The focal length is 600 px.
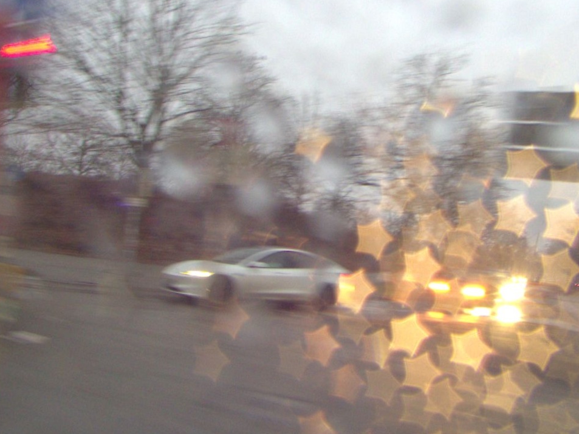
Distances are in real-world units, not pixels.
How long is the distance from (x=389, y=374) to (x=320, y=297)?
6813 millimetres

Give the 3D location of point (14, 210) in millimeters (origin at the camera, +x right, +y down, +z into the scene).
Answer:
(-10951, -201, 24958)

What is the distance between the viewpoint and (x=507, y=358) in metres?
9.92

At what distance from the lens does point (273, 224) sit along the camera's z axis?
3576 cm

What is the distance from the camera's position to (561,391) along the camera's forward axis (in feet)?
25.6

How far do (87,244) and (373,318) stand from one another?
13.0m

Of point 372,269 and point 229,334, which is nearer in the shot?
point 229,334

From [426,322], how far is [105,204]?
1758 centimetres

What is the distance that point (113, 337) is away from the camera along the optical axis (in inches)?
325

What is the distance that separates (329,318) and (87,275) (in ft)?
24.3

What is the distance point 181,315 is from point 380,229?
181 feet

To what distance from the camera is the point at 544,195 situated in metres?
12.9

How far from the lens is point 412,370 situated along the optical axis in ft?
26.9

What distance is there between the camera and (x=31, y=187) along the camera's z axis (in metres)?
28.3

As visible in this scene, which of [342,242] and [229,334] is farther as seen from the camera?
[342,242]

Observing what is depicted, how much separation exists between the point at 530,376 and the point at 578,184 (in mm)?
5883

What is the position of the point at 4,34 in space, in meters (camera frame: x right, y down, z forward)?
(-2.12, -1.30, 4.78)

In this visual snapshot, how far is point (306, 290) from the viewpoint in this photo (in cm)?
1438

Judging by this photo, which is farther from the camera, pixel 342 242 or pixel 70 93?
pixel 342 242

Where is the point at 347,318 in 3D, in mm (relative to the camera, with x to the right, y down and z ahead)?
(1343, 2251, 13577)

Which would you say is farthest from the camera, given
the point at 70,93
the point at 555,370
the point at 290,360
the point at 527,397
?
the point at 70,93

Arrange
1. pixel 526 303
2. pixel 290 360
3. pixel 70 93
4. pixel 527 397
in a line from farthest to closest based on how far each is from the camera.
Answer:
pixel 70 93 → pixel 526 303 → pixel 290 360 → pixel 527 397

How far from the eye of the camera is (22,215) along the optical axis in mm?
24958
